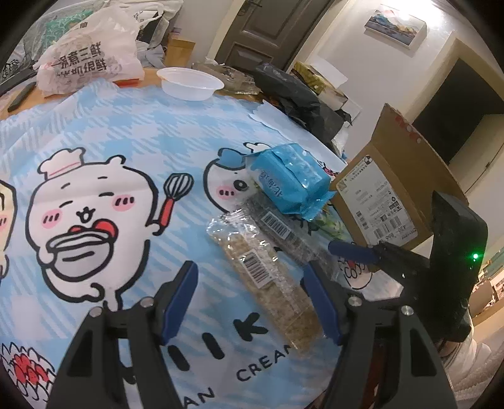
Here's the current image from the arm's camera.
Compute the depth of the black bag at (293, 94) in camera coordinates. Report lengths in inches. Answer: 14.6 in
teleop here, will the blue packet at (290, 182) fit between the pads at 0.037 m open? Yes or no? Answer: no
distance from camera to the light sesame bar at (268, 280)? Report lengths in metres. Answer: 0.160 m
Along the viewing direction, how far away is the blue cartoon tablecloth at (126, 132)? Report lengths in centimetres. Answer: 19.1 cm
